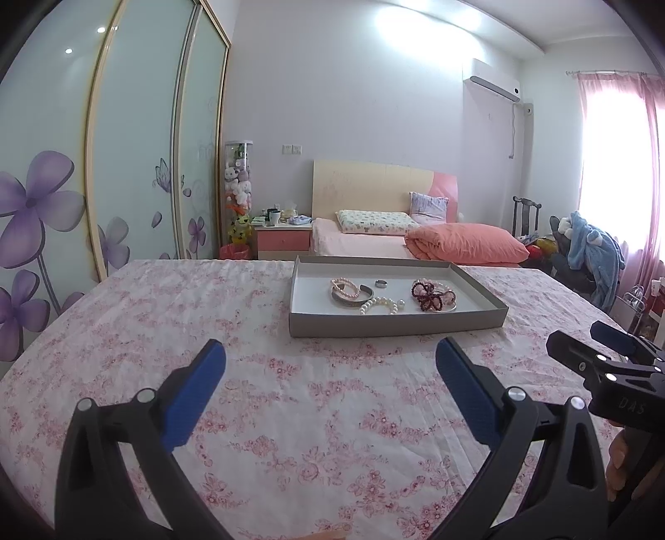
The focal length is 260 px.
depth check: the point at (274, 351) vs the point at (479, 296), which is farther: The point at (479, 296)
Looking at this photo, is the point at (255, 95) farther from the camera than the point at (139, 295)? Yes
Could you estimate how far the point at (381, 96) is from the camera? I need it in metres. 2.01 m
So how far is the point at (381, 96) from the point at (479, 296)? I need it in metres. 2.37 m
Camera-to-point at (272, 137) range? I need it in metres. 2.06 m
